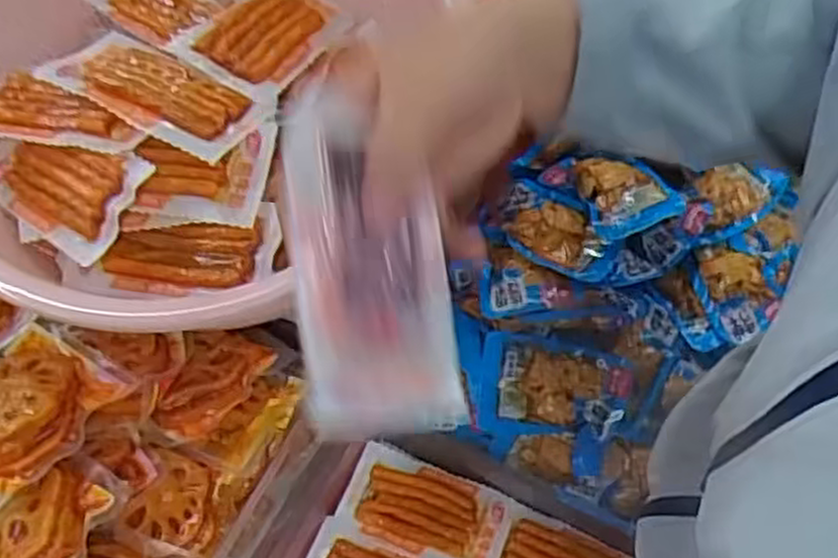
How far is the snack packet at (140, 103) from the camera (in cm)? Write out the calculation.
Endpoints: (31, 71), (273, 120)
Actual span ≈ 14.5 cm
Apparent span = √((273 − 31)² + (120 − 71)²) = 247 px
Focal length ≈ 800 px
Depth = focal length × actual span ÷ apparent span = 800 × 14.5 ÷ 247 = 47.0 cm
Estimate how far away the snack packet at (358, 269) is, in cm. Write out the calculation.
Endpoints: (323, 80), (376, 438)
Actual span ≈ 13.7 cm
Apparent span = √((376 − 323)² + (438 − 80)²) = 362 px
Depth = focal length × actual span ÷ apparent span = 800 × 13.7 ÷ 362 = 30.3 cm
